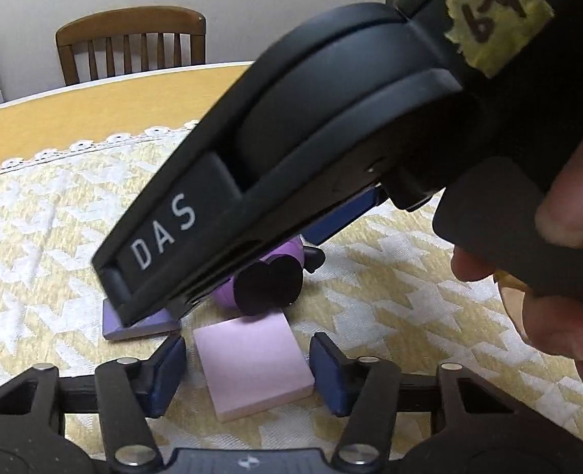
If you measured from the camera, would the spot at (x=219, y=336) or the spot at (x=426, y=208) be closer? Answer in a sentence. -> Between the spot at (x=426, y=208) and the spot at (x=219, y=336), the nearer to the camera turns out to be the spot at (x=219, y=336).
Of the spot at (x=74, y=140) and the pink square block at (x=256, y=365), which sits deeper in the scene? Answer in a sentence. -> Of the spot at (x=74, y=140) and the pink square block at (x=256, y=365), the more remote from the camera is the spot at (x=74, y=140).
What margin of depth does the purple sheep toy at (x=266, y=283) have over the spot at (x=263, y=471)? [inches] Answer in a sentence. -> The distance from the camera to the purple sheep toy at (x=266, y=283) exceeds that to the spot at (x=263, y=471) by 4.2 inches.
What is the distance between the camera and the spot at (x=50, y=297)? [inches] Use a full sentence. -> The distance between the camera and the spot at (x=50, y=297) comes out to 6.9 inches.
